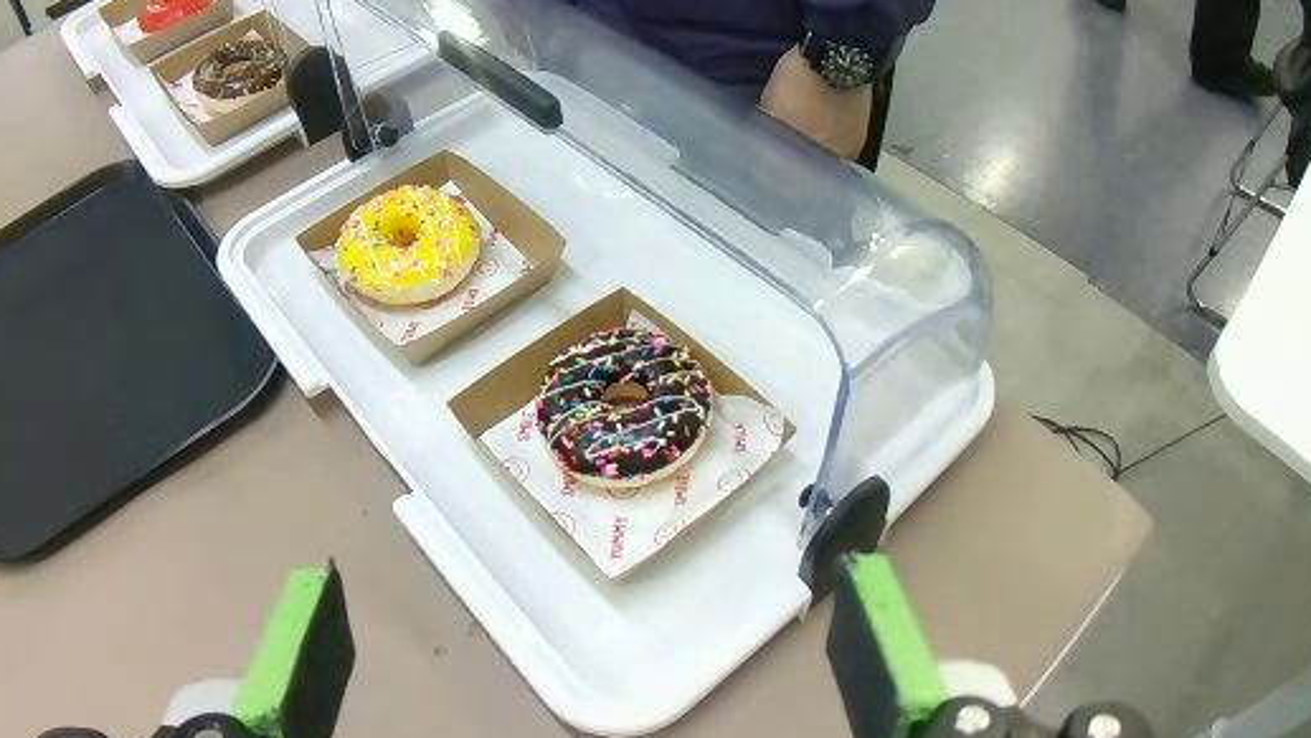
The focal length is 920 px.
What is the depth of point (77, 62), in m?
0.907
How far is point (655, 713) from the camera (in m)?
0.369
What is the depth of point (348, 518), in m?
0.484
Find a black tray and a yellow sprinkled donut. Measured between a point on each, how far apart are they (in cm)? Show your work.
Black tray: at (87, 348), depth ≈ 60.9 cm
Yellow sprinkled donut: at (409, 242), depth ≈ 58.3 cm
Offset in the image plane ≈ 25.1 cm
Depth offset = 60.9 - 58.3 = 2.6 cm
Total distance = √(offset in the image plane² + depth offset²) = √(25.1² + 2.6²) = 25.2 cm
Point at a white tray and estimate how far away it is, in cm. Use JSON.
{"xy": [617, 658], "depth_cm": 39.8}
